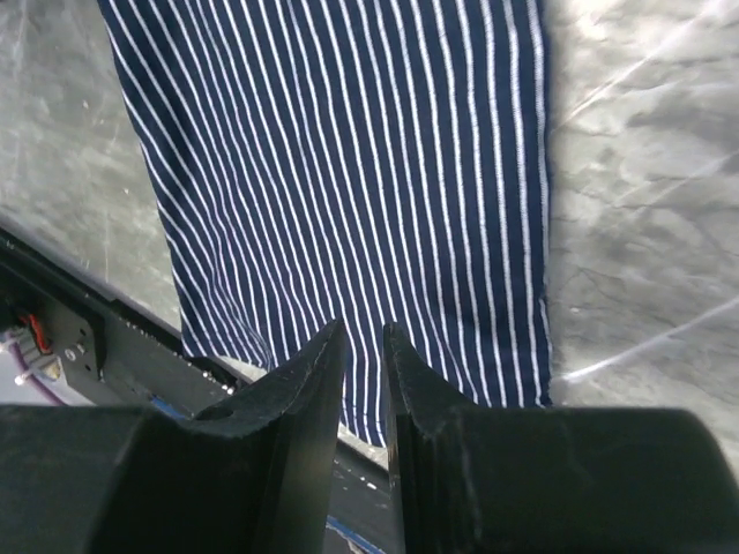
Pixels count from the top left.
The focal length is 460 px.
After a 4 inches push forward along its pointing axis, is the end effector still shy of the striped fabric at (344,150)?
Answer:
no
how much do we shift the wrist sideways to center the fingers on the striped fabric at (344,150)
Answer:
left: 0.3 inches
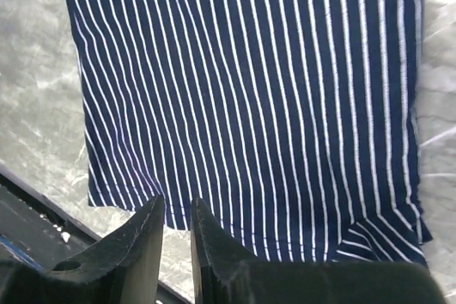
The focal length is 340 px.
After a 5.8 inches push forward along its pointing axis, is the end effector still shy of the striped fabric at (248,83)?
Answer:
no
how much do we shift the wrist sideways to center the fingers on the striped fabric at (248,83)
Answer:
right: 1.4 inches
